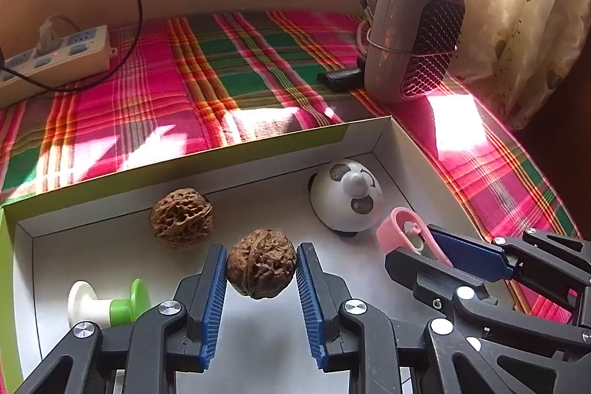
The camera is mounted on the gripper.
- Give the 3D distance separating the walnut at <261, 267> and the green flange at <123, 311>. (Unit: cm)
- 5.8 cm
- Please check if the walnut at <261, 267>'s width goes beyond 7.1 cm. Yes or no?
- no
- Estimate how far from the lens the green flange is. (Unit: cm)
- 9.5 cm
